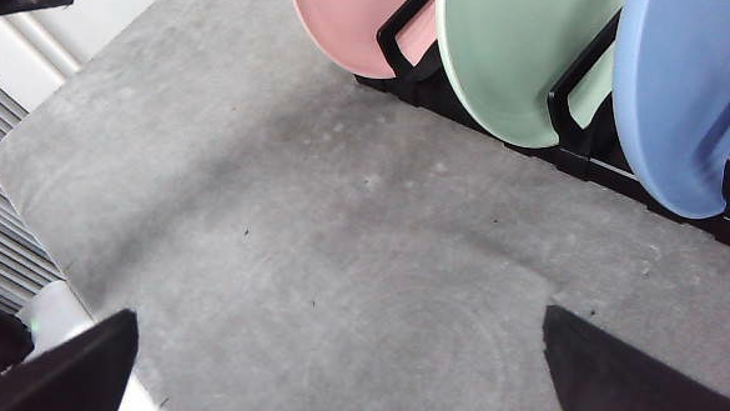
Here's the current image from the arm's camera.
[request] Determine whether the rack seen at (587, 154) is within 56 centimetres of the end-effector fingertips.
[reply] yes
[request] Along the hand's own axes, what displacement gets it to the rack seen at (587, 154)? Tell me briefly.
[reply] You'd move 177 millimetres right, 50 millimetres down and 284 millimetres forward.
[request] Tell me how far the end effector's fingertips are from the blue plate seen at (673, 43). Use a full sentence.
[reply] The blue plate seen at (673, 43) is located 299 millimetres from the end effector's fingertips.
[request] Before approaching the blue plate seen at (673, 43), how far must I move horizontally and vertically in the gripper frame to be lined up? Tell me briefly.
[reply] Move 190 millimetres right and 34 millimetres up.
